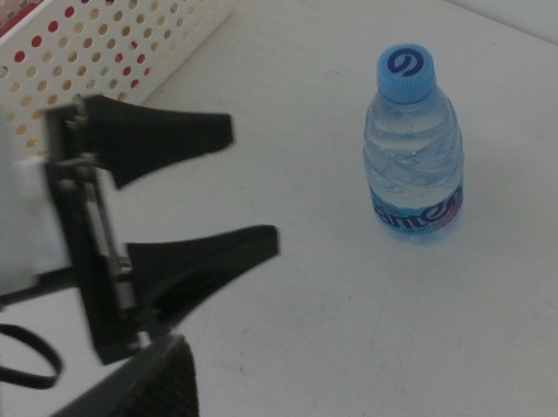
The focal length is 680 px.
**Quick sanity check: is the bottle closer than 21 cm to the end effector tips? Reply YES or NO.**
NO

